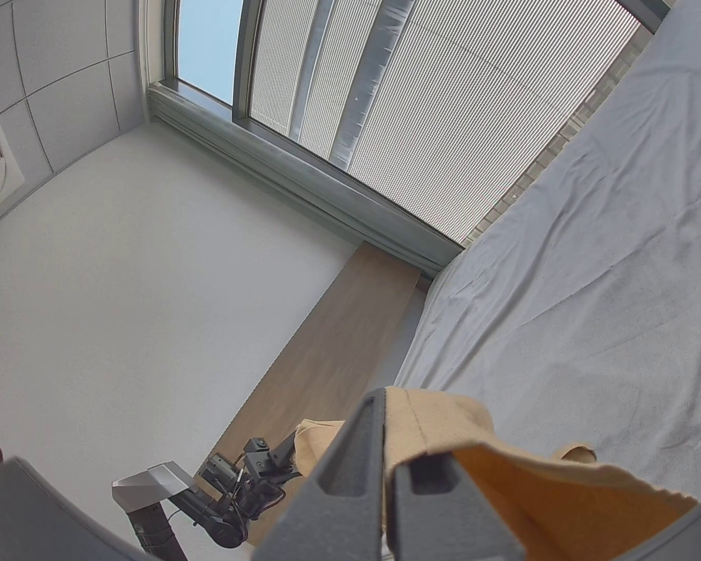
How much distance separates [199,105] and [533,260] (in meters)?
2.068

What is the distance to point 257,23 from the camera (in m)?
1.047

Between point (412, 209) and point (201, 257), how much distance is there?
1158 millimetres

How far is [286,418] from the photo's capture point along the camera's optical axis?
1.013 metres

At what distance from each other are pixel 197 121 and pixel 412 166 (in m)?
1.440

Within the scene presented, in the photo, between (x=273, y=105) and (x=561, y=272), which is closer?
(x=561, y=272)

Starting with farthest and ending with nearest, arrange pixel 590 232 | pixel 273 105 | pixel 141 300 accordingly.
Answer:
1. pixel 273 105
2. pixel 141 300
3. pixel 590 232

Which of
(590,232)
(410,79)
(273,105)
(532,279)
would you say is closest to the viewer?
(590,232)

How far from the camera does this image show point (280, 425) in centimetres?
99.5

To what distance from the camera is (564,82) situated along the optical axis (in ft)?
2.090

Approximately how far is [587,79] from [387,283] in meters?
1.314

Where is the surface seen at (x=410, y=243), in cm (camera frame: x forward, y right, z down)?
(140.4, 32.0, -19.5)

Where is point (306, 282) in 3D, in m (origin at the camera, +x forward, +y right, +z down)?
(1.405, -0.226, 0.012)

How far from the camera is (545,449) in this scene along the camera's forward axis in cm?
28.4

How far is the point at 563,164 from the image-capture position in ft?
2.163

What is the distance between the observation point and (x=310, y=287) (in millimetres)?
1392

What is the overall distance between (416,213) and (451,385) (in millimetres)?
998

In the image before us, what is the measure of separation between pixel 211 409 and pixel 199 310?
450 millimetres

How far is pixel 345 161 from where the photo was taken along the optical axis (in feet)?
4.699

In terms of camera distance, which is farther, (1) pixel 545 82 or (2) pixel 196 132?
(2) pixel 196 132

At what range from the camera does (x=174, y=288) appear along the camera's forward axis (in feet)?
3.983

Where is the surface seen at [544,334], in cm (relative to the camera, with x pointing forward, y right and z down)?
(43.4, 36.4, 11.3)

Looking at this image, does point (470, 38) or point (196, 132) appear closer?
point (470, 38)
